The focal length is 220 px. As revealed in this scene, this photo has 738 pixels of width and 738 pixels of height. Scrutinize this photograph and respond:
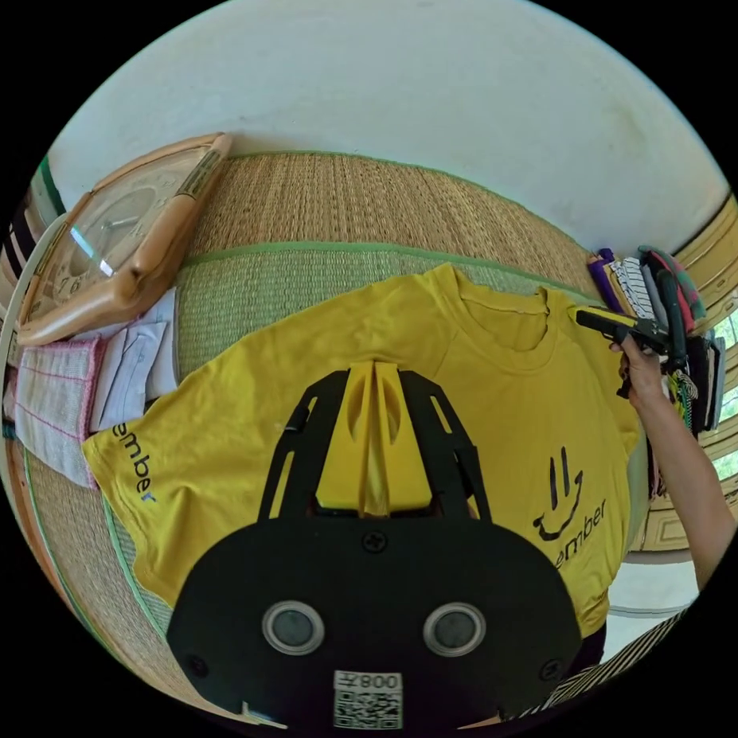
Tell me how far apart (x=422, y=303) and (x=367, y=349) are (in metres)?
0.073

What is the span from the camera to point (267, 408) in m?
0.149

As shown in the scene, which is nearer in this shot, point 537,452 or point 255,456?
point 255,456

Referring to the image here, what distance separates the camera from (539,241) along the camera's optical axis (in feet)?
1.103

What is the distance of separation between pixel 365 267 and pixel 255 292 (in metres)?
0.106

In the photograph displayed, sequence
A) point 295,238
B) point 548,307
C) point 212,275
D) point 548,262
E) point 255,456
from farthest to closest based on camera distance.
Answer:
point 548,262 > point 548,307 > point 295,238 > point 212,275 > point 255,456

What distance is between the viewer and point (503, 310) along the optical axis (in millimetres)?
230

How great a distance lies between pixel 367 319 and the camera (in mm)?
187

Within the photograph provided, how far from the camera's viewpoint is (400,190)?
0.266 m

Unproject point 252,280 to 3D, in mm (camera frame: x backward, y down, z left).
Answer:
(-177, -79, 105)

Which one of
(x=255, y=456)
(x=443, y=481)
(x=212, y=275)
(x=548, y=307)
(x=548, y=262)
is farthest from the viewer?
(x=548, y=262)

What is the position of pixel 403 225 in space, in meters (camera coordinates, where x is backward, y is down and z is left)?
(-0.241, -0.177, -0.041)

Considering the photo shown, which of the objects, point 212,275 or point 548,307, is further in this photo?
point 548,307

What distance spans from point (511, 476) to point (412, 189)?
15.69 inches

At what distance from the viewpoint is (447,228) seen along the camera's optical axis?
260 mm

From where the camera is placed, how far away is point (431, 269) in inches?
8.87

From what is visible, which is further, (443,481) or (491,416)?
(491,416)

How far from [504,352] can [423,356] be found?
102mm

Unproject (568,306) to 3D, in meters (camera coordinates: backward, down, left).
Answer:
(-0.281, -0.109, -0.341)

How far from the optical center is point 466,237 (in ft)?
0.865

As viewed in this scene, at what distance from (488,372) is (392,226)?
0.653ft

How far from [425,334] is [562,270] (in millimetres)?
420

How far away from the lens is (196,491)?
11.9 cm
